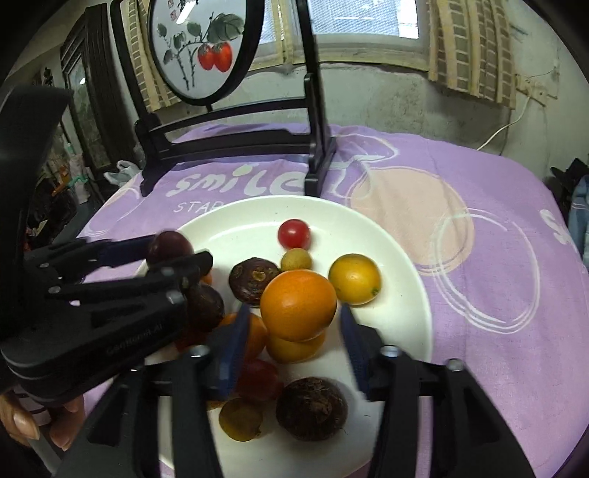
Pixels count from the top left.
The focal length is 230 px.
Is the small orange at (299, 301) slimmer than 1 inch? Write 1 for yes and 0 for no. 0
Does sliding the white plate at (238, 231) across to the small orange at (299, 301) bring it closer to the camera or take it farther from the camera? closer
